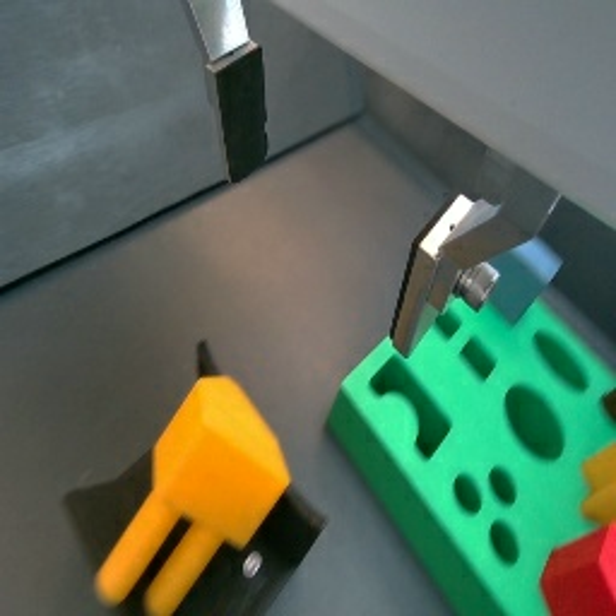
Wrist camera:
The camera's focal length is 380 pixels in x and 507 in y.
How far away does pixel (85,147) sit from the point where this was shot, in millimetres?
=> Around 354 millimetres.
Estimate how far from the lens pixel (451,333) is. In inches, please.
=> Pixel (451,333) sits about 14.3 inches away.
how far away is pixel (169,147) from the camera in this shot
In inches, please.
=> Roughly 15.9 inches.
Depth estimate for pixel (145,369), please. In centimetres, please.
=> The depth is 31.8 centimetres.
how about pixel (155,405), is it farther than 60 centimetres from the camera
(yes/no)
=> no
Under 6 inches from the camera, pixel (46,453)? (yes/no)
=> no
